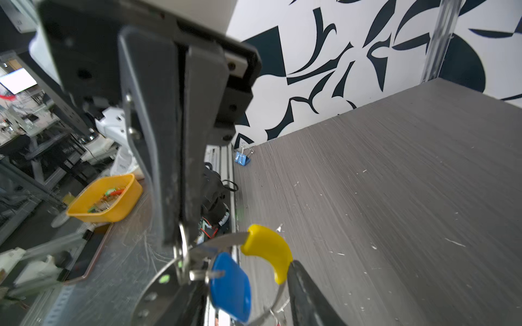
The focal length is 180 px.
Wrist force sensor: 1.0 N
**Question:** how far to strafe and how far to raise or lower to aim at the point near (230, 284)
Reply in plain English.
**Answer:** Just 0.8cm left and 0.1cm down.

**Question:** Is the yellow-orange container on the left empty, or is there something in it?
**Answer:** It isn't empty; there are some small items inside it.

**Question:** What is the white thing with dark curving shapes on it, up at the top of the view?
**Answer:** A patterned wall or panel

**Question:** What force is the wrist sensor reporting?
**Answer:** The wrist sensor is reporting a force of 1.0 N.

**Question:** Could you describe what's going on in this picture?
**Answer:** A dark mechanical gripper reaches in from the upper left over a grey surface, with blue and yellow parts near its tip. Behind the surface is a white panel with a dark abstract pattern, and on the left is a blurry, cluttered workspace.

